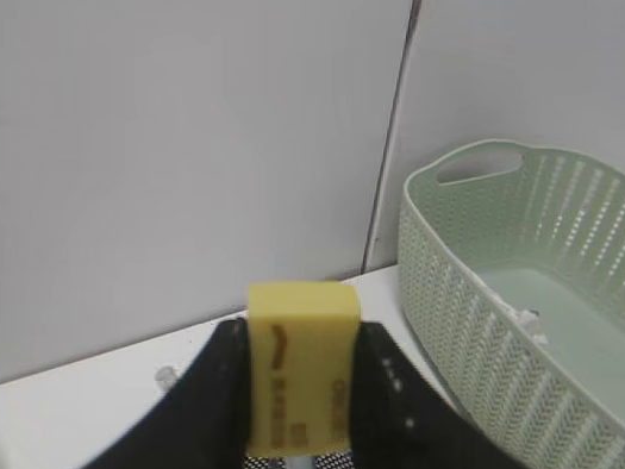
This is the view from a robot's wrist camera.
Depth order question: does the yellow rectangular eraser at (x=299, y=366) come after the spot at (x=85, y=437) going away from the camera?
no
